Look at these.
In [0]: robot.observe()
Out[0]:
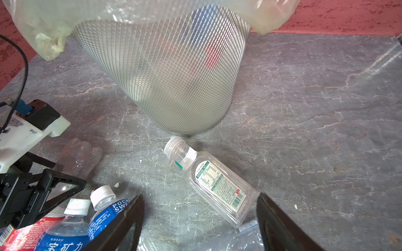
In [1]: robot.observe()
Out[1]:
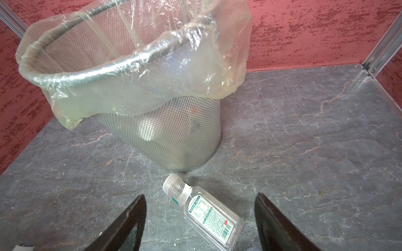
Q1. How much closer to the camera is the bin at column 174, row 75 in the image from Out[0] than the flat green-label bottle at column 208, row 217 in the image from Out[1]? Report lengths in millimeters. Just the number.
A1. 80

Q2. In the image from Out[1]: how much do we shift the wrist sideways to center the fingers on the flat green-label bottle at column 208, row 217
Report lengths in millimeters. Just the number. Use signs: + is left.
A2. -19

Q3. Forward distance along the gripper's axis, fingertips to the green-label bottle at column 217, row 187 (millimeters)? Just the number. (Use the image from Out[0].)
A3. 81

